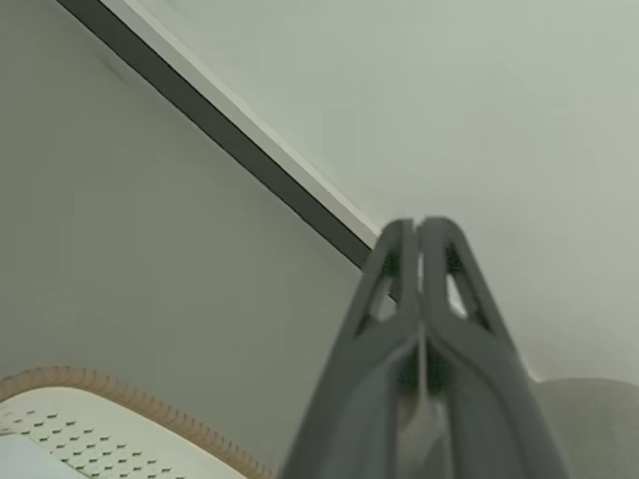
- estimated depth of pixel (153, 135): 729 millimeters.
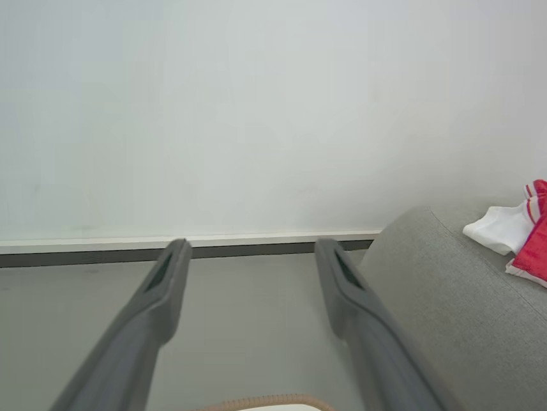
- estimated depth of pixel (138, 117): 522 millimeters.
